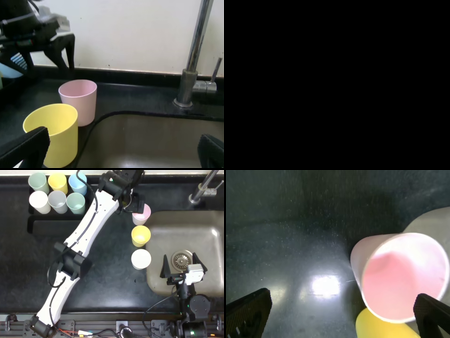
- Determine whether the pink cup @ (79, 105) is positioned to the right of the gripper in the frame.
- no
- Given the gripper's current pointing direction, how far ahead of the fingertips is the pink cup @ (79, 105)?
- 16.9 cm
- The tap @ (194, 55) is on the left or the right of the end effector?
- right
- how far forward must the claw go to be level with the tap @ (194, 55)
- 27.6 cm
